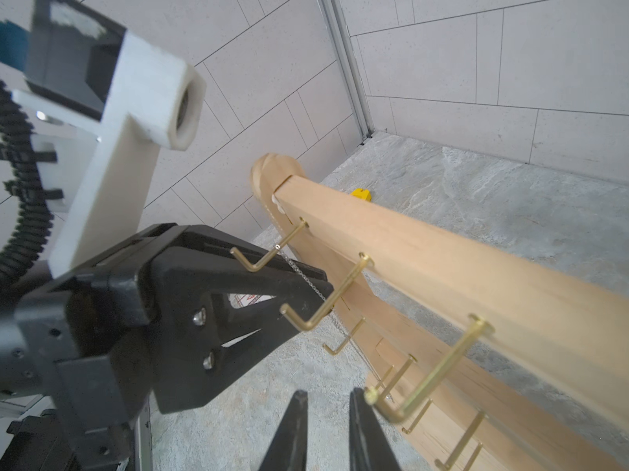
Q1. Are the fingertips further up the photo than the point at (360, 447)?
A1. Yes.

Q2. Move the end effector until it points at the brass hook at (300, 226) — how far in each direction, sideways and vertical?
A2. It needs 1.3 cm to the left and 4.2 cm up.

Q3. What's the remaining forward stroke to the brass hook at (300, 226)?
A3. Approximately 5.1 cm.

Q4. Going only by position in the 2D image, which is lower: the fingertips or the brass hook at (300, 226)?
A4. In the 2D image, the fingertips appear lower than the brass hook at (300, 226).

